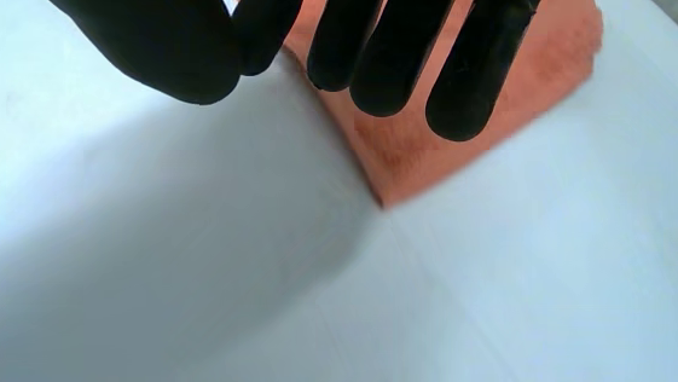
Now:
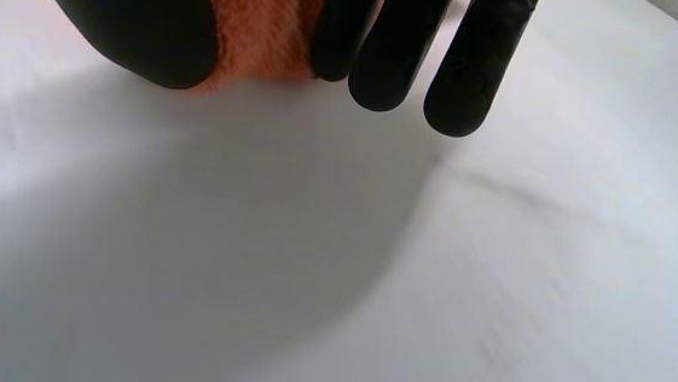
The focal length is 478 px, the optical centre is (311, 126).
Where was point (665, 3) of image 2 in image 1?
out of view
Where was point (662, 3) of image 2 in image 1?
out of view
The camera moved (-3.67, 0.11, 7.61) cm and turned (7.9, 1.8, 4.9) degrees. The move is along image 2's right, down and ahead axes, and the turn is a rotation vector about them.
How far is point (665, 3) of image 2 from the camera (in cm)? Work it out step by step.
Same point in image 1: out of view, so can't triangulate
Depth ~ 51.6 cm
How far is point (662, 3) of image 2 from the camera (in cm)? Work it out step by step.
Same point in image 1: out of view, so can't triangulate
Depth ~ 51.8 cm
